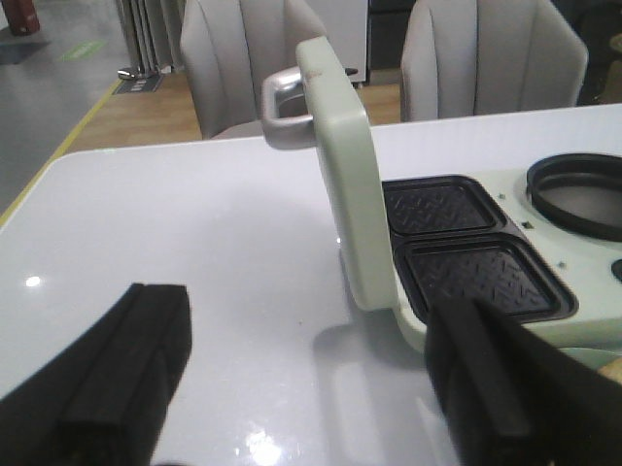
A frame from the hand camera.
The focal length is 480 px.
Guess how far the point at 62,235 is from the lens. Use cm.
Close to 62.4 cm.
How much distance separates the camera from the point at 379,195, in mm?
The point at 379,195 sits about 299 mm away.
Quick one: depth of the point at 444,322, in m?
Around 0.101 m.
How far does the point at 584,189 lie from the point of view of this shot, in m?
The point at 584,189 sits about 0.550 m away.
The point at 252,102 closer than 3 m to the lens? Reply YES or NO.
YES
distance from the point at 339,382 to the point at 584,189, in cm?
Best guess: 36.3 cm.
